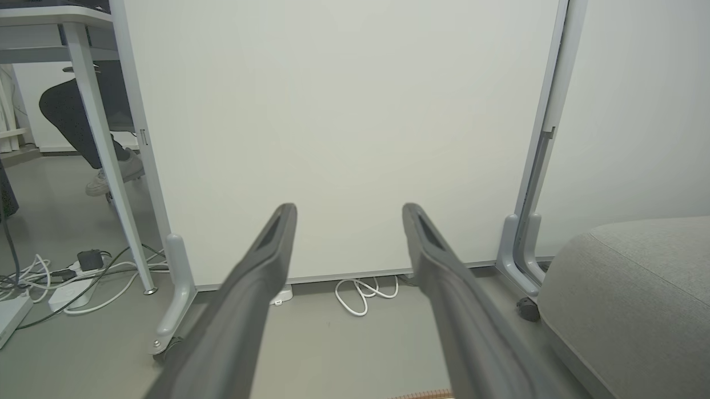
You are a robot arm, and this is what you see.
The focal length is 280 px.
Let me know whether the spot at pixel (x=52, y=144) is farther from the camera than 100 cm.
Yes

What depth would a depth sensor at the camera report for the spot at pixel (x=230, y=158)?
67.8 cm

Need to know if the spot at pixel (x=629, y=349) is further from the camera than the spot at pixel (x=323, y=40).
No

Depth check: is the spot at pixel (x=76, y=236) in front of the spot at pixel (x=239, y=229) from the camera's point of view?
No

